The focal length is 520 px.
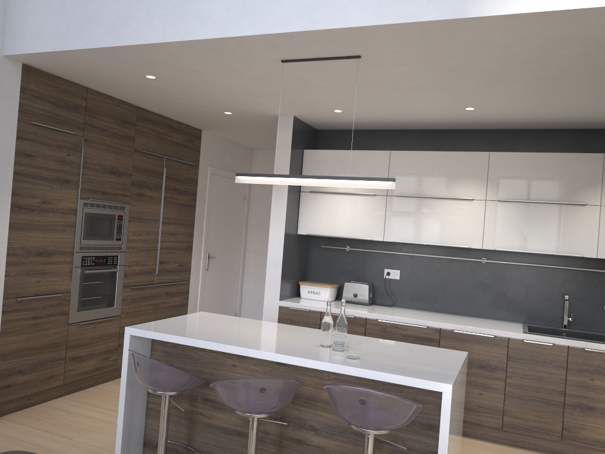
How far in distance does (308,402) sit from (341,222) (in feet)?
7.21

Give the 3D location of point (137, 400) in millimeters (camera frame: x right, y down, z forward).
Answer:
(-982, 1035, 3126)

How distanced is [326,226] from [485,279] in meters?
1.47

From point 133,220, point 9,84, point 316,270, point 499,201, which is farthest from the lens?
point 316,270

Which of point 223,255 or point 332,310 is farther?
point 223,255

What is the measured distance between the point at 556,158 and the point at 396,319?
1.78 metres

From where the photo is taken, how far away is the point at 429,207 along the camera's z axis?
14.6 ft

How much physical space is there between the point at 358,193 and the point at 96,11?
2514 mm

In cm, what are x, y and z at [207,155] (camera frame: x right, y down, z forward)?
(-106, -80, 586)

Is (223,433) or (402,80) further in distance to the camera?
(402,80)

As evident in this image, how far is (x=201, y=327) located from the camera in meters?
3.20

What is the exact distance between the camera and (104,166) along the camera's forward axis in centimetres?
443

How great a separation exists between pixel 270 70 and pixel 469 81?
1261mm

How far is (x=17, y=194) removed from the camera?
12.1ft

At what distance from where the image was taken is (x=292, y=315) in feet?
15.0

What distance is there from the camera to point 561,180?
407 centimetres

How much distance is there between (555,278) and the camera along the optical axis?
4354 mm

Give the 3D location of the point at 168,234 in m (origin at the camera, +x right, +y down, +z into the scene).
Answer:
(-1.36, 0.07, 5.29)

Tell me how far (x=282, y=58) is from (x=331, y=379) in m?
1.86

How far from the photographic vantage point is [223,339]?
2.91 m

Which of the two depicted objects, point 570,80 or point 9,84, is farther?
point 9,84

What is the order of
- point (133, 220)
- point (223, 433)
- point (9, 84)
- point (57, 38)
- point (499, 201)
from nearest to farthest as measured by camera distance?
point (223, 433)
point (57, 38)
point (9, 84)
point (499, 201)
point (133, 220)

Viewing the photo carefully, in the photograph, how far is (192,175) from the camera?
5.61m
